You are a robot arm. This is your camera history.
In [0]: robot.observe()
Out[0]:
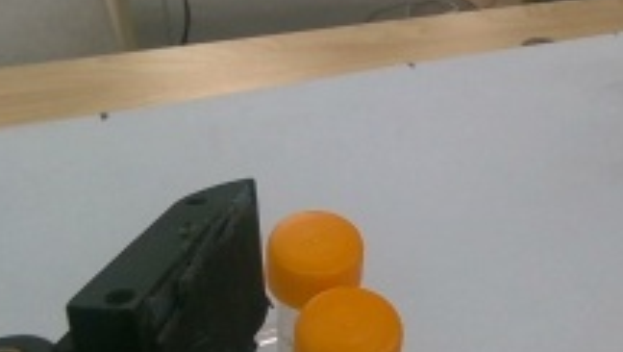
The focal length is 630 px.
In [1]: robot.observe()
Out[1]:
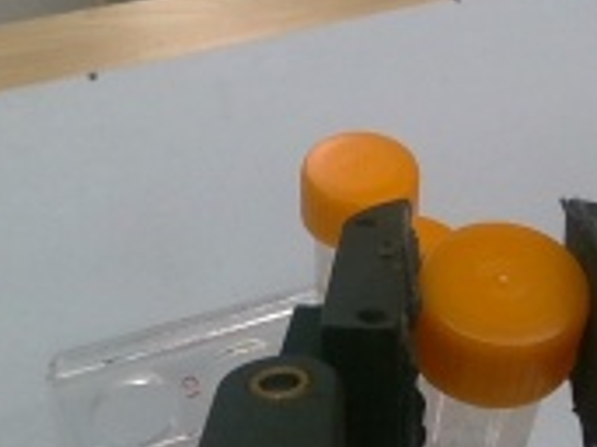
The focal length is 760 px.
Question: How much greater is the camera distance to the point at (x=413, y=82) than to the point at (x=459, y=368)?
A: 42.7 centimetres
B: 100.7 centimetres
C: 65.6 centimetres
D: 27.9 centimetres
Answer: D

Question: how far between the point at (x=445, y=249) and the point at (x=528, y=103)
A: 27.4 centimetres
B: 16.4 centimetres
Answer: A

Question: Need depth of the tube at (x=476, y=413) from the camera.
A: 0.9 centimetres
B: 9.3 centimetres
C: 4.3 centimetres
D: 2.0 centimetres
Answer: B

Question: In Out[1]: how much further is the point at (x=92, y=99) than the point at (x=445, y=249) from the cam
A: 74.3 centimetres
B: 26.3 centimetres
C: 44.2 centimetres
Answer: B

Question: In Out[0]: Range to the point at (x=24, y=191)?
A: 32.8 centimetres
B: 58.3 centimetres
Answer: A

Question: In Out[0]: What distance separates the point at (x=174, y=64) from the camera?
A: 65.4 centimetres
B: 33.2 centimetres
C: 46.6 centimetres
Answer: C

